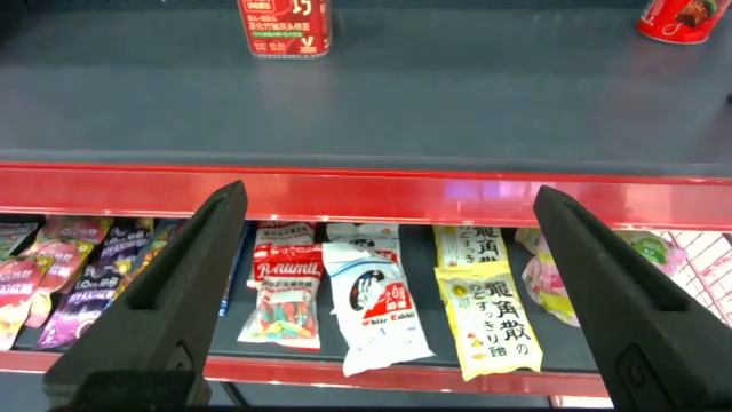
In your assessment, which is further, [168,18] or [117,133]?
[168,18]

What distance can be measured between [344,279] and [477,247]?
261 mm

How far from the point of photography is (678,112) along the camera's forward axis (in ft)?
1.020

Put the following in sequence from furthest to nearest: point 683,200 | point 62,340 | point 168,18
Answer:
1. point 62,340
2. point 168,18
3. point 683,200

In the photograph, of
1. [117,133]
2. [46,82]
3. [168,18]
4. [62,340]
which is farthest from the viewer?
[62,340]

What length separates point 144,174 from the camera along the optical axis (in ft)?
0.906

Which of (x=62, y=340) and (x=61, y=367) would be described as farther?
(x=62, y=340)

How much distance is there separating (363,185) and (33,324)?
0.773 meters

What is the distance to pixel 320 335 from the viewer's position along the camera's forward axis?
1.979 ft

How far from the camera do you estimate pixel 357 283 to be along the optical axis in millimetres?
599

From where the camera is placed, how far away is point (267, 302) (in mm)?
616

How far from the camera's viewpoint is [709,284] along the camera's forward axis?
53.2cm

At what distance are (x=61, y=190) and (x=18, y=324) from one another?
23.98 inches

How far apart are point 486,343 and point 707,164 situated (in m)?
0.392

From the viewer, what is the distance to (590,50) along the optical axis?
1.278ft

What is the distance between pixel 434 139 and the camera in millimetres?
287

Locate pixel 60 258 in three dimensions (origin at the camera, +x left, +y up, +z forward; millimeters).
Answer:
(573, -88, 699)

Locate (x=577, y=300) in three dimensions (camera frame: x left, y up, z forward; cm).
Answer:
(-5.9, -2.5, 10.6)

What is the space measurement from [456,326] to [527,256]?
0.217 meters

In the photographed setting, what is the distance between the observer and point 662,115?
30.9 centimetres

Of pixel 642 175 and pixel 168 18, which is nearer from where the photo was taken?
pixel 642 175

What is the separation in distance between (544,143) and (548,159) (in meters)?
0.020

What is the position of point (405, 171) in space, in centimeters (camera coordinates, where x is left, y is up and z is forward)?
(-2.7, 2.8, 26.4)
